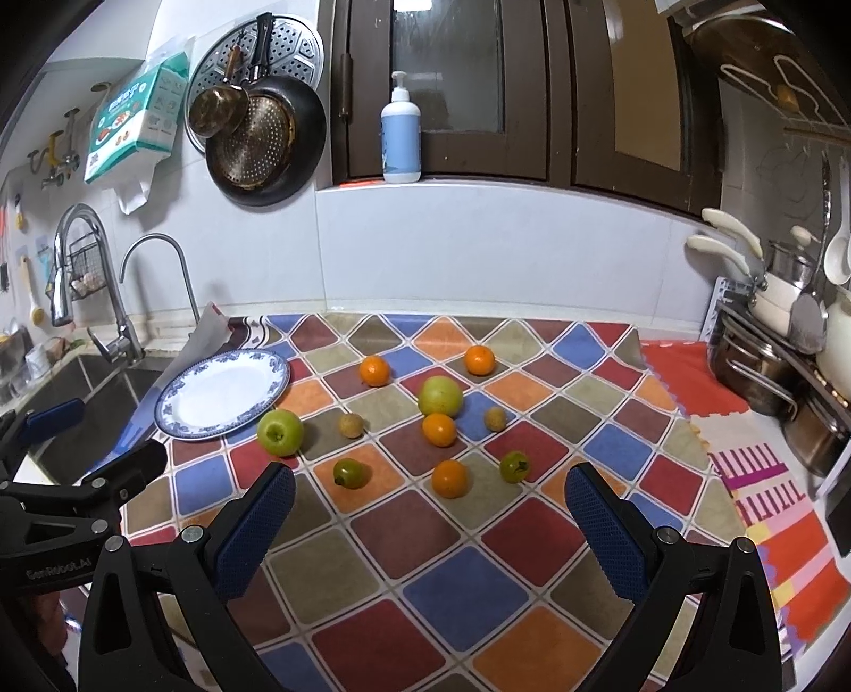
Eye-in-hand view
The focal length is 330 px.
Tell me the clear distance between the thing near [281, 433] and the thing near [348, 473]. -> 50 mm
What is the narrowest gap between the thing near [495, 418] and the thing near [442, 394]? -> 27 mm
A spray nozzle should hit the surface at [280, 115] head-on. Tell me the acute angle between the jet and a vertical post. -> 88 deg
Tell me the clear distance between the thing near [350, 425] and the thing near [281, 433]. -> 39 mm
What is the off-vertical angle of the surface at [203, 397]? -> 89 deg
